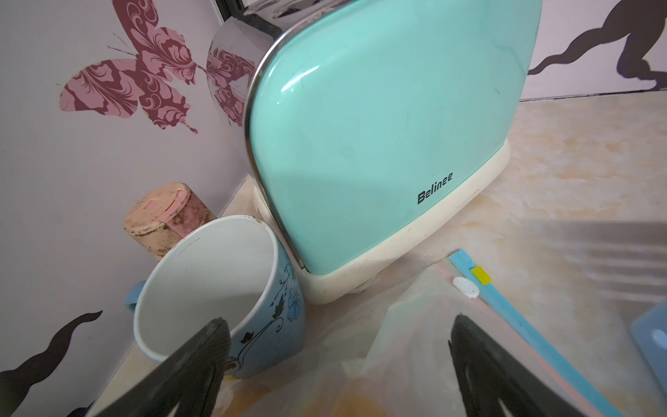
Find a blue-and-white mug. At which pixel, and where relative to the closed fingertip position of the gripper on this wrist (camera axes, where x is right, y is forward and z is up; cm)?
[216,288], offset (-8.1, 6.1, -0.6)

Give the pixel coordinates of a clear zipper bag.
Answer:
(415, 325)

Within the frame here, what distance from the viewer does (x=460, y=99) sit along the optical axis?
0.159m

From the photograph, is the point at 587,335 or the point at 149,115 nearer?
the point at 587,335

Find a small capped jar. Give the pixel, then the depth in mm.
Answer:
[166,217], 155 mm

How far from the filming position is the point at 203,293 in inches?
5.92

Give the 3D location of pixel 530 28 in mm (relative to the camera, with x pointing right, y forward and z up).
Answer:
(137, 164, 113)

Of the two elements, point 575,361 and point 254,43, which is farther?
point 575,361

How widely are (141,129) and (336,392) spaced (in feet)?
1.065

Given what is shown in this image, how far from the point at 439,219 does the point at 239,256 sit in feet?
0.570

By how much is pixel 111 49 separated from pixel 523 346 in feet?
1.456

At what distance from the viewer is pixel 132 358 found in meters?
0.209

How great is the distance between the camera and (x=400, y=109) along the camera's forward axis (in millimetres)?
136

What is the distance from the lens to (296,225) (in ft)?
0.485

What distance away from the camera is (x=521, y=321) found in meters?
0.172

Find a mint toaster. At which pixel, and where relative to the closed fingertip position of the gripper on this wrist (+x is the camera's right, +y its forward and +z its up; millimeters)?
[379, 144], offset (26, 46, 82)

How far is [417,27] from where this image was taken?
0.380 feet

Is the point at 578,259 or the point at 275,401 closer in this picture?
the point at 275,401

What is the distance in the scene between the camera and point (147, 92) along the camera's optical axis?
0.905 ft

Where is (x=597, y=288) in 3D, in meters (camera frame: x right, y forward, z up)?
(0.198, 0.177, -0.063)
